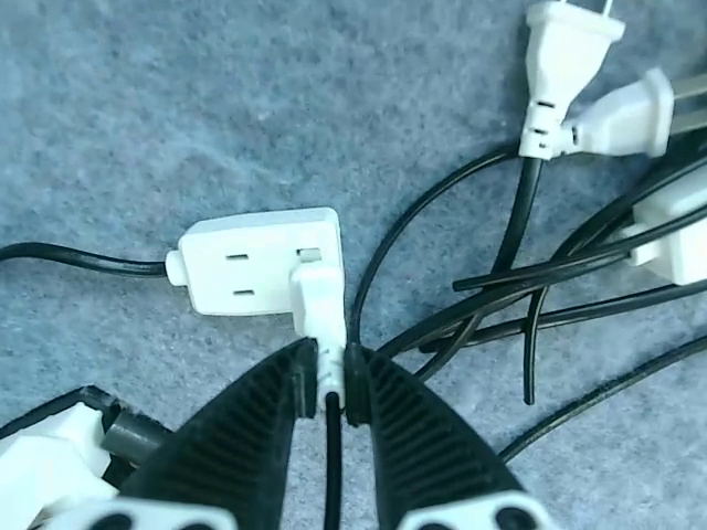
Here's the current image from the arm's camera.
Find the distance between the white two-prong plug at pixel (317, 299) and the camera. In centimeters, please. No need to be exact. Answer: Approximately 13 centimeters.
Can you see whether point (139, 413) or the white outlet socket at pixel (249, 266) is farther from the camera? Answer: It's point (139, 413).
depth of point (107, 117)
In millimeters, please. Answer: About 154 millimeters from the camera.
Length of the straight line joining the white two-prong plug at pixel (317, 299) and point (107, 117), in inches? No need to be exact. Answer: It comes to 3 inches.
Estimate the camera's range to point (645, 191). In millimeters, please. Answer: 145 millimeters or so.
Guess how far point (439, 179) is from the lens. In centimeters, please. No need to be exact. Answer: The depth is 16 centimeters.
